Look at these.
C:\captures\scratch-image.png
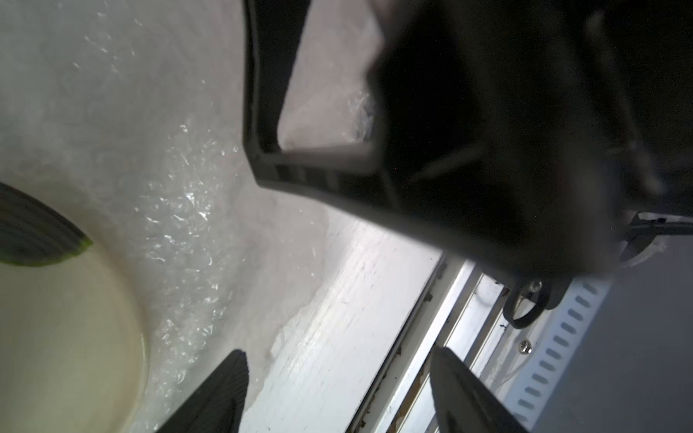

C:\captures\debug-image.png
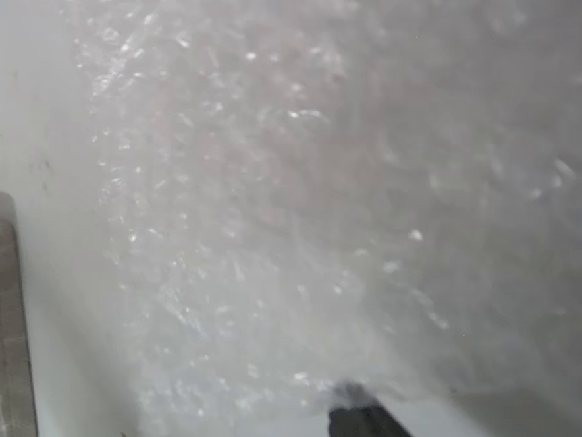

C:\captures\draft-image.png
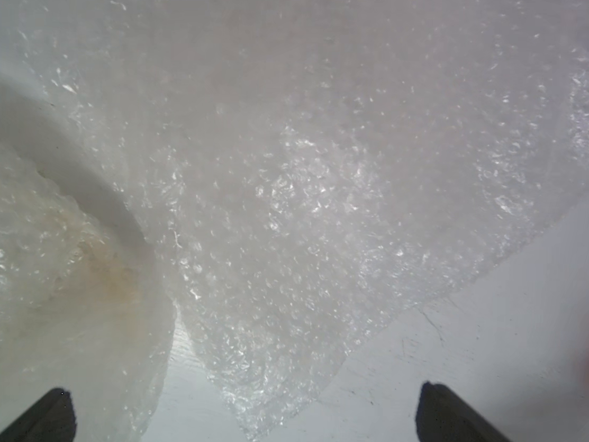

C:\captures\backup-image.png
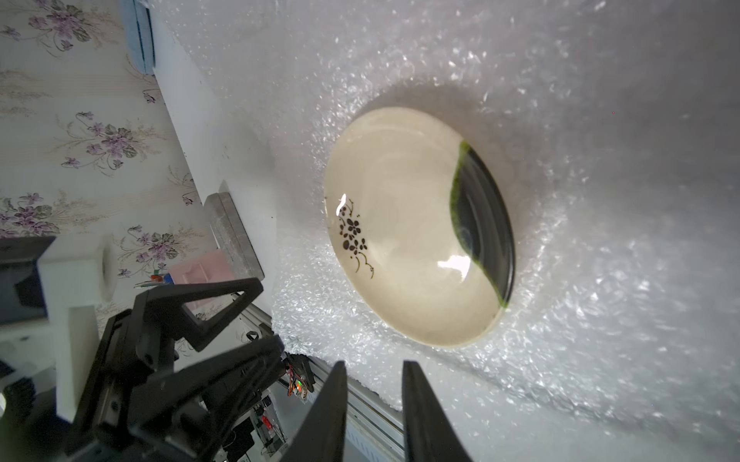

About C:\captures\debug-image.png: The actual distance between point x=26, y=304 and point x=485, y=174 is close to 29.2 centimetres.
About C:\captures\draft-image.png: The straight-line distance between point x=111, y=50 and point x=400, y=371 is 30.1 centimetres.
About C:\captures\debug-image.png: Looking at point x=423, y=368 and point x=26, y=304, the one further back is point x=26, y=304.
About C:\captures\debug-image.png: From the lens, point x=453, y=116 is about 9.8 centimetres away.
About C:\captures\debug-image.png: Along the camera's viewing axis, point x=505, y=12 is 8.9 centimetres out.
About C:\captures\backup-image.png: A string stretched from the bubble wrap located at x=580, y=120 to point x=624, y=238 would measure 4.9 centimetres.
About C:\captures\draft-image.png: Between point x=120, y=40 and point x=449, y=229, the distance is 25.2 centimetres.
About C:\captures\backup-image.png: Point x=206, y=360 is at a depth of 15.9 centimetres.
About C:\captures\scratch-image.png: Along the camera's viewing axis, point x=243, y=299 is 14.4 centimetres out.
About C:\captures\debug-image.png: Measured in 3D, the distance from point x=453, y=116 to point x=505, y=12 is 1.9 centimetres.
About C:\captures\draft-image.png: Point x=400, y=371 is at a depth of 31.2 centimetres.
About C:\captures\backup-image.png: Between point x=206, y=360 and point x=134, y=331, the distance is 6.0 centimetres.
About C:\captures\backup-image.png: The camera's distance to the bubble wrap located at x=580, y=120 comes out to 10.5 centimetres.
